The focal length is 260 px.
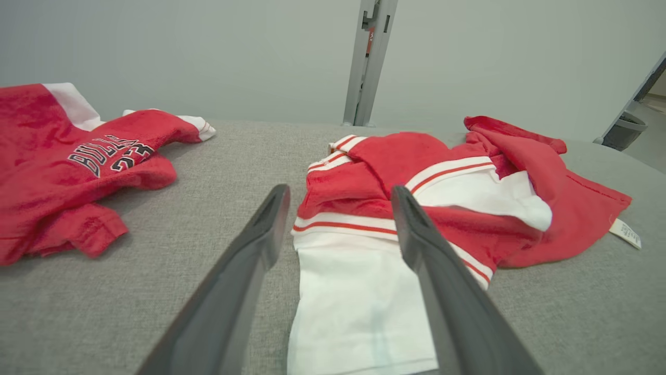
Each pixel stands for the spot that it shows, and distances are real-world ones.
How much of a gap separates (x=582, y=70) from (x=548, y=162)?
2.525 ft

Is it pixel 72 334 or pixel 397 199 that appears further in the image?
pixel 72 334

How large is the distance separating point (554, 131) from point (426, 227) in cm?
109.7

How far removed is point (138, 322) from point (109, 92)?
61.8 centimetres

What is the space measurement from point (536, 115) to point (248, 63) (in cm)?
88.7

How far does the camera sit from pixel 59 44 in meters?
0.47

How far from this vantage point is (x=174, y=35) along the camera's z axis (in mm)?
503

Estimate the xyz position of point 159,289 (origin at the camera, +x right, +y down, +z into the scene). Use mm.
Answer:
(-110, 70, 158)

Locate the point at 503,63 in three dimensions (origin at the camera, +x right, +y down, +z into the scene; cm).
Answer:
(46.6, -31.8, 67.3)

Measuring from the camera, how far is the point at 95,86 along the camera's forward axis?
0.53 meters

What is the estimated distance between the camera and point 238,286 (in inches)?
2.55

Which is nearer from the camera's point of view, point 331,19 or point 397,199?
point 397,199

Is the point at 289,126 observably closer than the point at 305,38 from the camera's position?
Yes

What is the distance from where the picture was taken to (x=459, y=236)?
7.64 inches

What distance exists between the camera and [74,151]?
19.4 cm

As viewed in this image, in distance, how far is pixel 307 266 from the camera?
0.588ft

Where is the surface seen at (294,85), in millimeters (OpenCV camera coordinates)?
(-91, -229, 612)

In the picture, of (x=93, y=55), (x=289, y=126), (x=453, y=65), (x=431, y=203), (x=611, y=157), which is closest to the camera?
(x=431, y=203)

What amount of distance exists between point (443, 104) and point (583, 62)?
45.1 centimetres

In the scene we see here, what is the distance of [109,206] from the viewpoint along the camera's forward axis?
202mm

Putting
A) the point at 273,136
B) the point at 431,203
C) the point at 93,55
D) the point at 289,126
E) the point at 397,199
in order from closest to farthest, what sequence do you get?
the point at 397,199
the point at 431,203
the point at 273,136
the point at 289,126
the point at 93,55

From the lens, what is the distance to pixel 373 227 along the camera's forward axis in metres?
0.20

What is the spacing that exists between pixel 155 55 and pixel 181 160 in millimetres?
410
